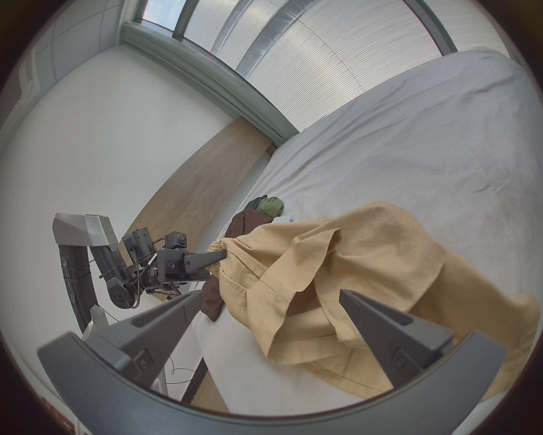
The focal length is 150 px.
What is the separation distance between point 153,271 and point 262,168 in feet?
3.897

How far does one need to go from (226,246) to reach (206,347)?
1.224ft

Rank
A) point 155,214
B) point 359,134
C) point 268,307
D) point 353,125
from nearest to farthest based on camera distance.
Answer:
1. point 268,307
2. point 359,134
3. point 353,125
4. point 155,214

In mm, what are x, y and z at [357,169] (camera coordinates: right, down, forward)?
(211, -120, 319)

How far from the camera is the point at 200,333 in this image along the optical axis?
0.383 m

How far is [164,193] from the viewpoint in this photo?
2.522 ft

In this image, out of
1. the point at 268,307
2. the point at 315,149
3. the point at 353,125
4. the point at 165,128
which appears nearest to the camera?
the point at 268,307

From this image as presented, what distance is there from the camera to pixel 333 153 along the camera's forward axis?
45.3 cm

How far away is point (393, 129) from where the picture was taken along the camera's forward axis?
282mm

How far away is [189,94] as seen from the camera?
3.257ft

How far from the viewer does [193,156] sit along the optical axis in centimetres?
90.4

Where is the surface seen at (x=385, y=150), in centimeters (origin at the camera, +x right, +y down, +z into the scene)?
(27.0, -16.0, 27.3)

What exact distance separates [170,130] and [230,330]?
1287mm

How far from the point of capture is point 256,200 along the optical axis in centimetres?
60.4

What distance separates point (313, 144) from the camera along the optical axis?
2.166 ft

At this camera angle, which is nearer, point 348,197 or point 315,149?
point 348,197

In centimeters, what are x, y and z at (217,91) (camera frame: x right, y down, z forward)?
(-46.6, -109.3, 97.5)

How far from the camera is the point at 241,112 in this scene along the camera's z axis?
44.18 inches

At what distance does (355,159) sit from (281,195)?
29.9 cm

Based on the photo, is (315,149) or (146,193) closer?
(315,149)

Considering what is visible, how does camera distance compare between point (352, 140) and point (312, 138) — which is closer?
point (352, 140)

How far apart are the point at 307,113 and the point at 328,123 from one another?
0.446m

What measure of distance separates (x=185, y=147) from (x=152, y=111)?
46.7cm
